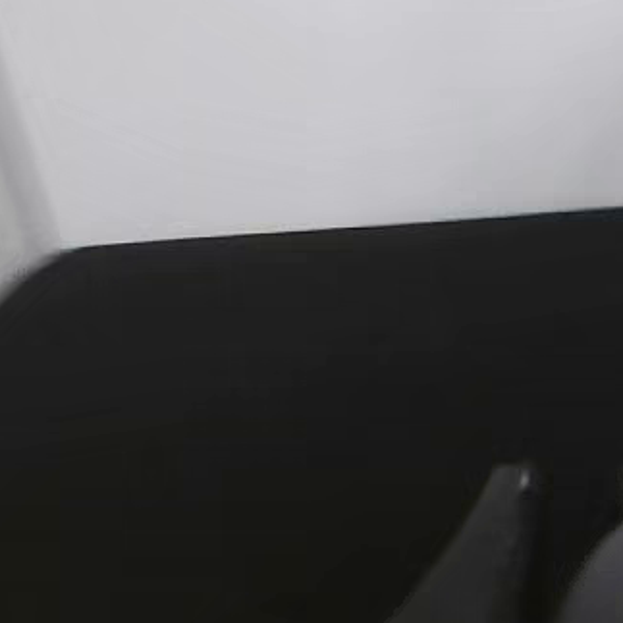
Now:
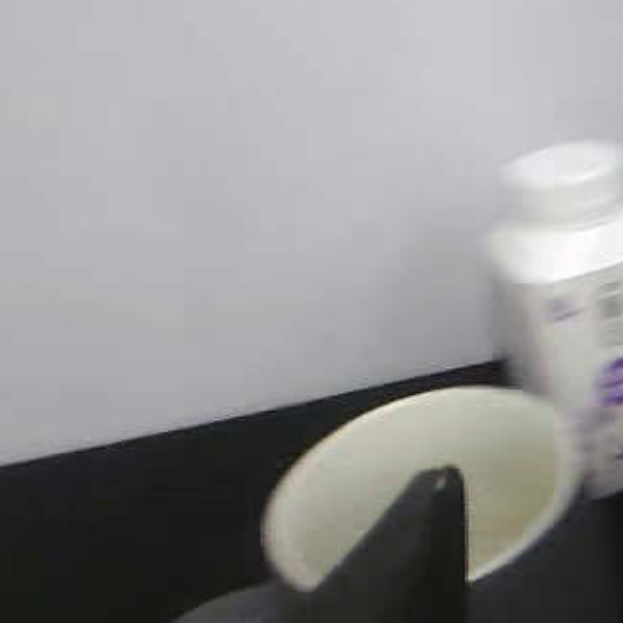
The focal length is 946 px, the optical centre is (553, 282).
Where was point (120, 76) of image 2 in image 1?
out of view
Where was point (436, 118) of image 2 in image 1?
out of view
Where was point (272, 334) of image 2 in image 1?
[480, 133]
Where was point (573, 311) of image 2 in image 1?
out of view
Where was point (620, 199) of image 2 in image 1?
out of view
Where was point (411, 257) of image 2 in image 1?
out of view
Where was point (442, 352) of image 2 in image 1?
out of view
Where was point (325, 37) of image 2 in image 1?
out of view
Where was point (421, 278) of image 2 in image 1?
out of view
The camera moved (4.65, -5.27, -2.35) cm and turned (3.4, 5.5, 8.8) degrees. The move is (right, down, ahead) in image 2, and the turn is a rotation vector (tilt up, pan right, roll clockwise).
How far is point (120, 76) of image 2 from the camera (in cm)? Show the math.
Match in image 1: out of view, so can't triangulate
Depth by eye ≈ 35.7 cm
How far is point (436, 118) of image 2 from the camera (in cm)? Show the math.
Match in image 1: out of view, so can't triangulate
Depth by eye ≈ 38.3 cm
